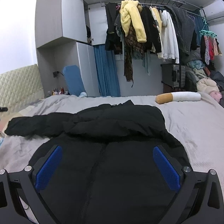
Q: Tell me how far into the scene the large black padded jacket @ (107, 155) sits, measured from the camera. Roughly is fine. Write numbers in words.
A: thirty-two centimetres
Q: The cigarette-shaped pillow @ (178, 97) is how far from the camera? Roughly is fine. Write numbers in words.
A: seventy-three centimetres
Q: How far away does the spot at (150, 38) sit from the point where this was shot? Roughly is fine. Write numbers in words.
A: one hundred one centimetres
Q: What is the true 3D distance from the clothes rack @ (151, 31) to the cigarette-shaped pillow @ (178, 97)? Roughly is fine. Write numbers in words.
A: eighty-four centimetres
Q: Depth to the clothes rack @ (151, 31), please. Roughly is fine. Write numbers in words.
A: ninety-four centimetres
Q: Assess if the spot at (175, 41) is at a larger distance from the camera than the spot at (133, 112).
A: yes
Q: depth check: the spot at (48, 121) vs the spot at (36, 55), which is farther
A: the spot at (36, 55)
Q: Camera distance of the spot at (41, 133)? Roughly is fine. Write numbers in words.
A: forty-nine centimetres
